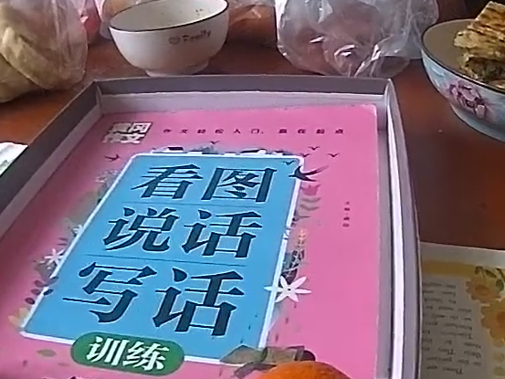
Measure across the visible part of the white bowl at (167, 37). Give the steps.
Physical size ~ 10.2 cm
Edges: (113, 39), (226, 33)
Size in pixels = sqrt((226 - 113)**2 + (39 - 33)**2) = 113 px
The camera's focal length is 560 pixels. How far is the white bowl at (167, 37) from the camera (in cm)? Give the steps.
Depth = focal length * physical size / size in pixels = 560 * 10.2 / 113 = 50.5 cm
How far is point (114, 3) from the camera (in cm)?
56.1
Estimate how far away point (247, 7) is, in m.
0.535
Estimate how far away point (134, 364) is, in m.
0.233
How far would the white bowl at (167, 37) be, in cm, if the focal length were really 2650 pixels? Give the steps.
Depth = focal length * physical size / size in pixels = 2650 * 10.2 / 113 = 239.2 cm
